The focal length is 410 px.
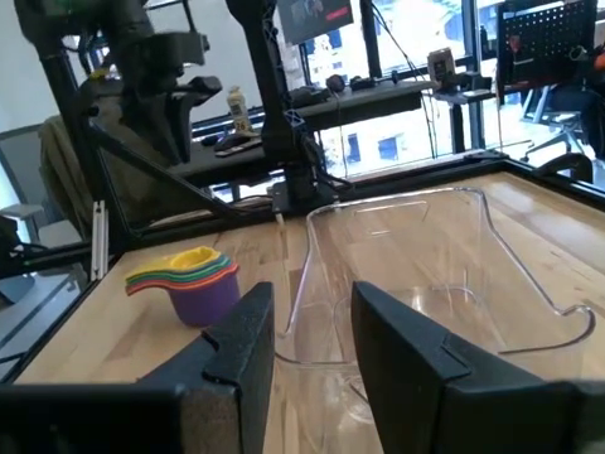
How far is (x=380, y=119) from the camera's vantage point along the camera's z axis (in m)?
1.157

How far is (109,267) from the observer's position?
70.8 centimetres

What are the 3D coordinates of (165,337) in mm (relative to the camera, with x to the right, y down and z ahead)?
(-157, 127, 459)

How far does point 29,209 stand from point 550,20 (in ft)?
8.659

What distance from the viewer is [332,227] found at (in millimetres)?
674

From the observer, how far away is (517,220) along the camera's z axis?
1.846 feet

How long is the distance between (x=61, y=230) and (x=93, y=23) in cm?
96.6

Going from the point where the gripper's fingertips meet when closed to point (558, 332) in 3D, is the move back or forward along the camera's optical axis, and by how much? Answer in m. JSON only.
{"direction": "forward", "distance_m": 0.243}

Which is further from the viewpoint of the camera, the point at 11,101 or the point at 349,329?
the point at 11,101

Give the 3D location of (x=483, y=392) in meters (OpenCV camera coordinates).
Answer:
(0.024, 0.022, 0.055)

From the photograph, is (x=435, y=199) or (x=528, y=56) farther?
(x=528, y=56)

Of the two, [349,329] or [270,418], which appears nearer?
[270,418]

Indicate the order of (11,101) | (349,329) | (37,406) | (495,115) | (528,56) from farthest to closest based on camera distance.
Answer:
(11,101), (495,115), (528,56), (349,329), (37,406)

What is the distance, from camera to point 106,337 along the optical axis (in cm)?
48.4

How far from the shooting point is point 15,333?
8.169ft

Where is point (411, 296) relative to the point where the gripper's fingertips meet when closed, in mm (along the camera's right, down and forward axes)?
(111, 56, 333)

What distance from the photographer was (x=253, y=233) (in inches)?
28.51

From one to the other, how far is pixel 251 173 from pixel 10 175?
4.988ft

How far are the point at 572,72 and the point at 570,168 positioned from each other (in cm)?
193.1

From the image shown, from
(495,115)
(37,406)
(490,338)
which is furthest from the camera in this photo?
(495,115)

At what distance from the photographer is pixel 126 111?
44.0 cm

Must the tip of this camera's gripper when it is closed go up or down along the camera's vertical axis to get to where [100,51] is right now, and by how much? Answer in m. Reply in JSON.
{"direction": "up", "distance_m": 0.212}

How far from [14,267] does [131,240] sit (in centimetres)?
25.2

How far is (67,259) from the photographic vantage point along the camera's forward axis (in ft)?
2.536

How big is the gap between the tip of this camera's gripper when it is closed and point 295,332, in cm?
32.9

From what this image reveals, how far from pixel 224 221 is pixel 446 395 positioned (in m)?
0.734

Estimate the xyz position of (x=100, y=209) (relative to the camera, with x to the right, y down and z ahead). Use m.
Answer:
(-0.371, -0.031, 0.725)
